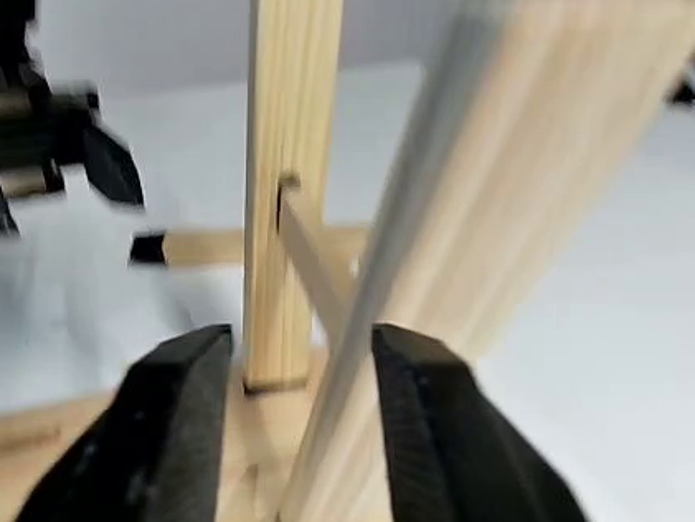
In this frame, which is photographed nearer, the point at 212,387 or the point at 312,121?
the point at 212,387

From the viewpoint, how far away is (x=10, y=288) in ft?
1.304

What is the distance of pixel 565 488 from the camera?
6.2 cm

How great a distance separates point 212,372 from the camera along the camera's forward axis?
87 mm

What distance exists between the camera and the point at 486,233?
117 mm

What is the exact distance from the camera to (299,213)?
0.211 m

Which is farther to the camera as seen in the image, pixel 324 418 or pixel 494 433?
pixel 324 418

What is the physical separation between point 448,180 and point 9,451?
26.4cm

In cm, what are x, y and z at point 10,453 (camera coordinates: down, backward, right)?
(9.9, -24.2, -17.3)

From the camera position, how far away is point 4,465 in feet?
0.776

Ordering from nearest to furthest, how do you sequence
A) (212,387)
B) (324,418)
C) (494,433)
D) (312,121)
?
1. (494,433)
2. (212,387)
3. (324,418)
4. (312,121)

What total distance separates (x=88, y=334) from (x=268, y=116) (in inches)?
9.12

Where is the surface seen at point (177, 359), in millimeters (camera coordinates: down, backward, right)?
(16, -78, -27)

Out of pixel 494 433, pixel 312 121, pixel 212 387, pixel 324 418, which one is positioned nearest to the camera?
pixel 494 433

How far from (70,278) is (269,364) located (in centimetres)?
23.4

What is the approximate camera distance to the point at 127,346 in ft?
1.118

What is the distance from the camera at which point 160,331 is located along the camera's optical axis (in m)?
0.354

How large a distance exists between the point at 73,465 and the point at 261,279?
0.198 meters

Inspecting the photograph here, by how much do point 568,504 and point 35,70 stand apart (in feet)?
1.086

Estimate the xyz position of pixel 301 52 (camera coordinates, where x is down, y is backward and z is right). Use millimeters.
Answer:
(-84, -211, -19)

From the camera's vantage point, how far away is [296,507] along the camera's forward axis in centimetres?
20.1

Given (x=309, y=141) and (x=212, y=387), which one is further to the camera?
(x=309, y=141)

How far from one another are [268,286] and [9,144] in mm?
159
